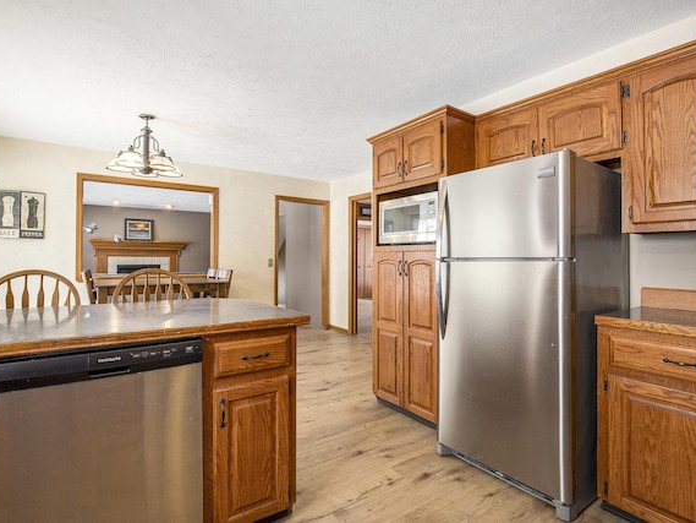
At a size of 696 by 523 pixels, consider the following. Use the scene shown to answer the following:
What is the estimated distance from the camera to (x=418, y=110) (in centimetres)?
312

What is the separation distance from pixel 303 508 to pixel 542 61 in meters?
2.82

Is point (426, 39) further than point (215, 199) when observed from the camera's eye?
No

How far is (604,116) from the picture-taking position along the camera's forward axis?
199 centimetres

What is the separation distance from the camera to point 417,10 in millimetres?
1854

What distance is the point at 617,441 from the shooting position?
5.43 ft

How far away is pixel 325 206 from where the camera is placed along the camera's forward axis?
19.7 ft

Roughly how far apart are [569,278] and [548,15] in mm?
1321

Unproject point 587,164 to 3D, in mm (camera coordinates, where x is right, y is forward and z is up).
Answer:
(1124, 1803, 454)

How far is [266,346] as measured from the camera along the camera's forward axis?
1505 mm

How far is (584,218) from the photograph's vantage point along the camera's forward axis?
1.77m

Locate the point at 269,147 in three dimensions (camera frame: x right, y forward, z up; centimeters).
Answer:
(-88, 415, 126)

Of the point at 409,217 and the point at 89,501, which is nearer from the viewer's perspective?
the point at 89,501

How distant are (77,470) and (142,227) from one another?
9168 mm

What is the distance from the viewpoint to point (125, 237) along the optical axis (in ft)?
29.4

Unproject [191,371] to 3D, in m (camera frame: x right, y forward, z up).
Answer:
(-0.57, 1.34, -0.40)

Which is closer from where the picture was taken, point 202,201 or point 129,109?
point 129,109

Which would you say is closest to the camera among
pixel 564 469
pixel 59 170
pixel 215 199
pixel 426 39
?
pixel 564 469

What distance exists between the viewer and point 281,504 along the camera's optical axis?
1.57 meters

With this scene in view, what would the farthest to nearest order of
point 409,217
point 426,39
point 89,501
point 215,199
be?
point 215,199
point 409,217
point 426,39
point 89,501

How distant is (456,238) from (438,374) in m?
0.81

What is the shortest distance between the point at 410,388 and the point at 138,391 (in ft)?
6.12

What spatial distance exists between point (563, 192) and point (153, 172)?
3098 mm
